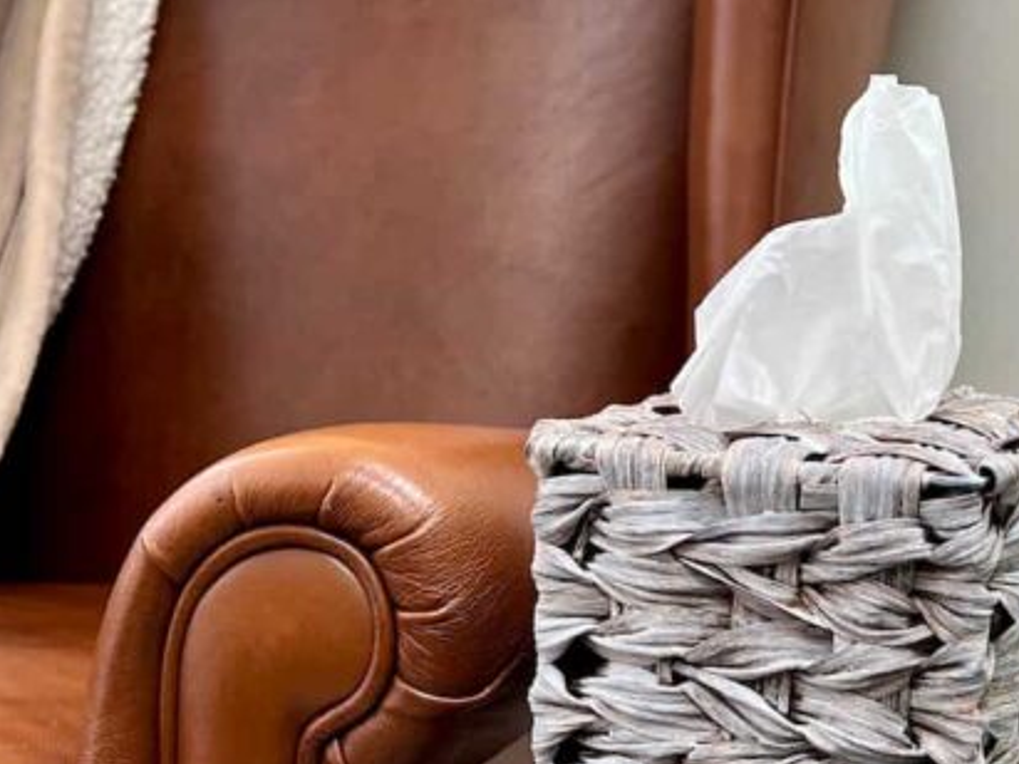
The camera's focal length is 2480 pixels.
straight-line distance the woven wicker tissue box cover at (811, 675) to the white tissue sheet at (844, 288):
12.2 cm.
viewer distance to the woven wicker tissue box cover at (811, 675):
67.4 cm.
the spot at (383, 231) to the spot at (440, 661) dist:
41.4 cm.
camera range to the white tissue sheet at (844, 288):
72.5 cm.
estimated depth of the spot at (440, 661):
73.7 cm.
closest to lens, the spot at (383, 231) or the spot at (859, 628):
The spot at (859, 628).
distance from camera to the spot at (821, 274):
72.6 cm.
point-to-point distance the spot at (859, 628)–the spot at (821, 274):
11.8 cm.
